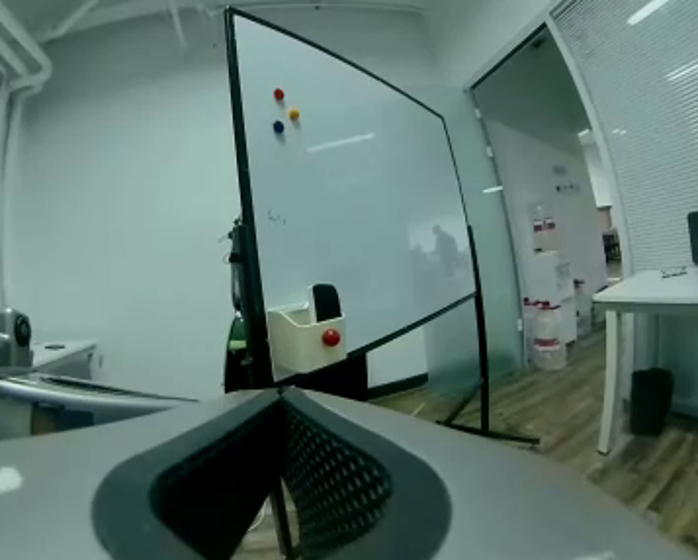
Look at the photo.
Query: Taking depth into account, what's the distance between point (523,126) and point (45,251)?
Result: That's roughly 4.14 meters.
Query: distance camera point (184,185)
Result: Roughly 1.78 meters from the viewpoint.
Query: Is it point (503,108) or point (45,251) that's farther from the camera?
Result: Point (503,108), I'd say.
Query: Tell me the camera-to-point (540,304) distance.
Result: The camera is 2.33 meters from point (540,304).
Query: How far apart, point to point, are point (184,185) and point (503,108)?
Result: Best guess: 2.83 meters.
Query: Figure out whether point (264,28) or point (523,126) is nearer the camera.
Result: Point (264,28) is closer to the camera.
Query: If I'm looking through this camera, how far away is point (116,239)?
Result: 1.61 meters.
